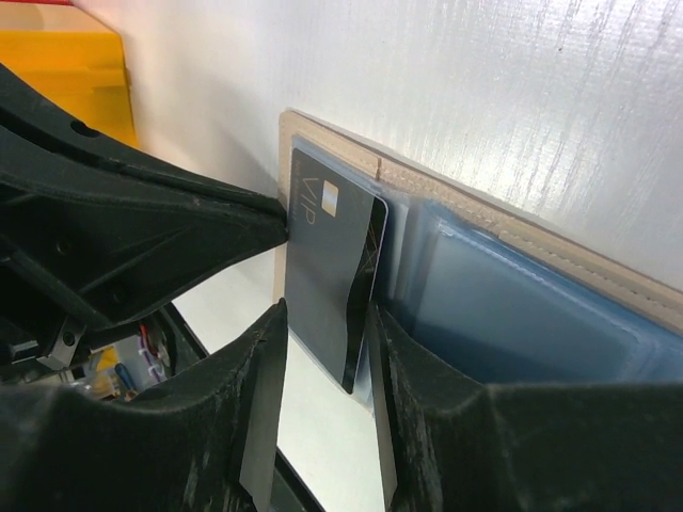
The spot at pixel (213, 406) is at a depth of 6.6 cm.
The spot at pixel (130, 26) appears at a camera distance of 26.8 cm.
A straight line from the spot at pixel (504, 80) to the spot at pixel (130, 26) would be 26.8 cm long.
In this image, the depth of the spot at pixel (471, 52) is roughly 10.1 cm.
